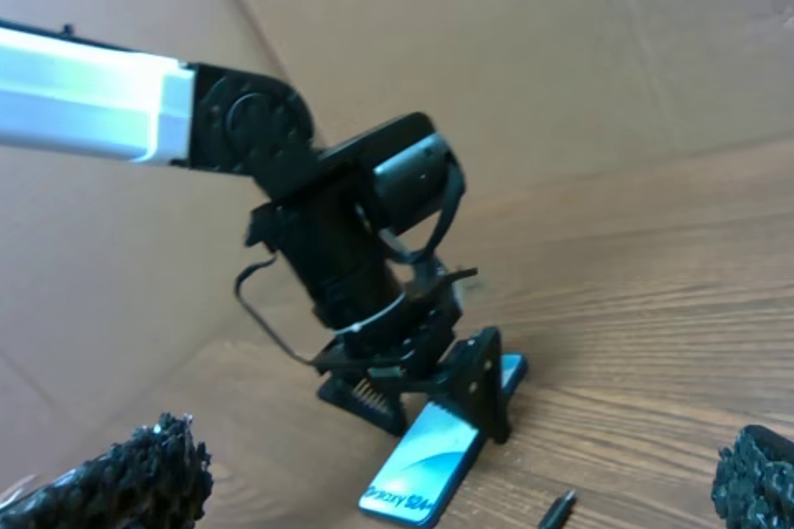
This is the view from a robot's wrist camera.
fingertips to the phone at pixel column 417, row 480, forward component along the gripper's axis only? 7.9 inches
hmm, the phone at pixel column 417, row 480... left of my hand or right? left
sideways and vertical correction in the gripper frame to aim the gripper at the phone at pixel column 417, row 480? left 1.6 inches, down 8.9 inches
